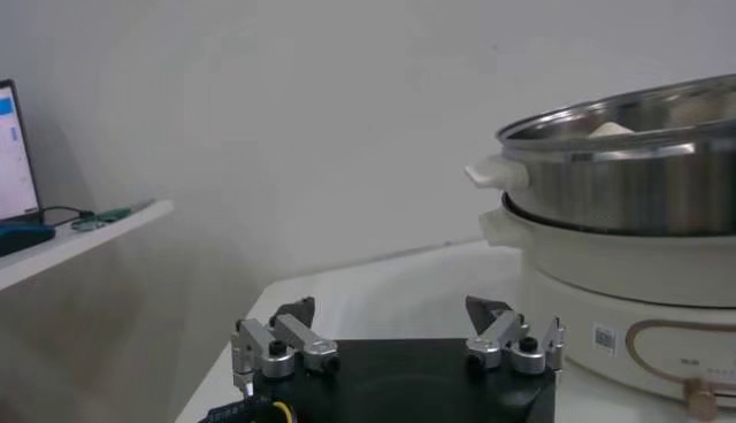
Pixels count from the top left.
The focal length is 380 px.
- What's the distance to the steamer located at (644,174) from the camera position?
A: 15.9cm
B: 10.2cm
C: 25.0cm
D: 6.5cm
- C
- Please tell me the depth of the spot at (23,113) as seen from the camera.
A: 377.8cm
B: 215.7cm
C: 123.1cm
D: 70.3cm
- D
- Tell me the distance between the camera and the spot at (504,291).
A: 13.4cm
B: 51.3cm
C: 32.8cm
D: 21.0cm
- B
